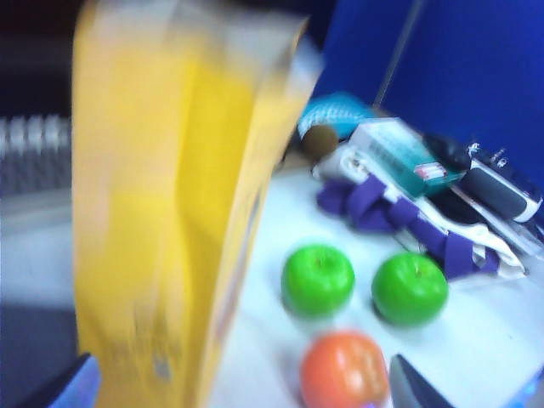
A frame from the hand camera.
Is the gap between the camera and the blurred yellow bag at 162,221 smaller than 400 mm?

Yep

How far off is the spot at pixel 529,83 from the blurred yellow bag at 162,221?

751 mm

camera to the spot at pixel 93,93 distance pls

Looks like 171 mm.

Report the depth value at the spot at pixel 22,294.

Around 374 mm.

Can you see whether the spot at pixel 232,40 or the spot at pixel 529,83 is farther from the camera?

The spot at pixel 529,83 is farther.

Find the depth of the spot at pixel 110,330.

About 243 mm.

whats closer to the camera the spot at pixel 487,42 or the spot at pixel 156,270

Pretty sure it's the spot at pixel 156,270.

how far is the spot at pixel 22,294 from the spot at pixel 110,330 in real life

Just about 193 mm.

